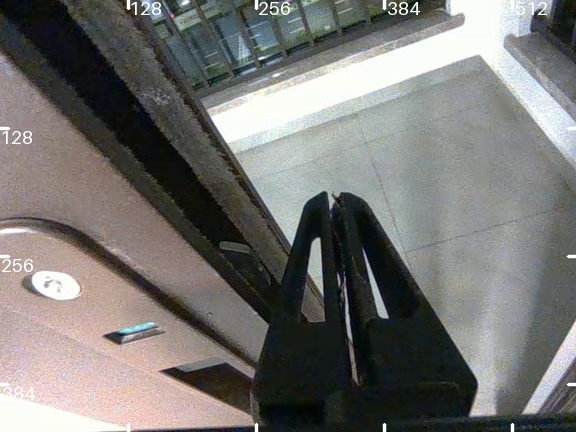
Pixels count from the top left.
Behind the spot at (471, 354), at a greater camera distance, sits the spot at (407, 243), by 288 mm.
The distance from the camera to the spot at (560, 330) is 1047 mm.
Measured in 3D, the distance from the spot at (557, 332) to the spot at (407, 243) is 520 mm.
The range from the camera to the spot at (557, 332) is 1048 mm.
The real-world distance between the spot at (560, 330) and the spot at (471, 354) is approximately 251 mm.
